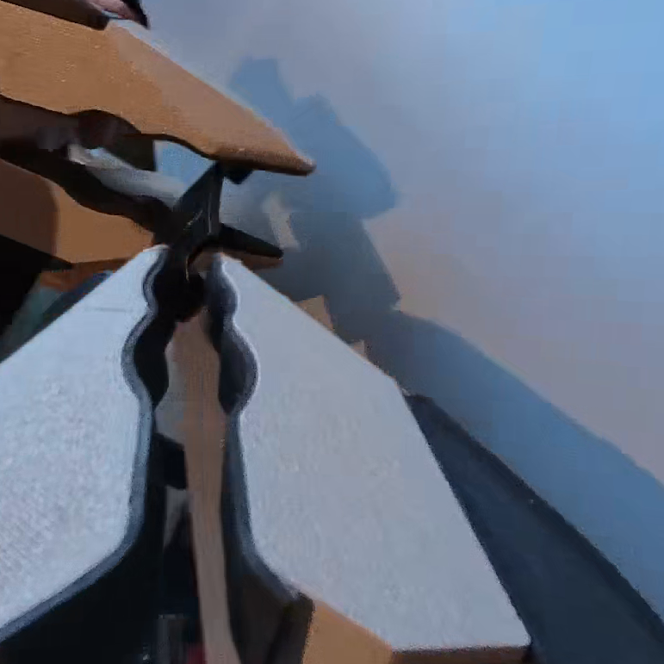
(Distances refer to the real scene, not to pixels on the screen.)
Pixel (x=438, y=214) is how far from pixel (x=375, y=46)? 8.8 cm
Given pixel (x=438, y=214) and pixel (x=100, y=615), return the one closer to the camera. pixel (x=100, y=615)
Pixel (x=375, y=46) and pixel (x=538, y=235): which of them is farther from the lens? pixel (x=375, y=46)
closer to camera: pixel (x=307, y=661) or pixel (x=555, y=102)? pixel (x=307, y=661)
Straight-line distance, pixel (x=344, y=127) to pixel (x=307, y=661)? 20.4 cm
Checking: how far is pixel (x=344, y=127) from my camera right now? 24.6 cm
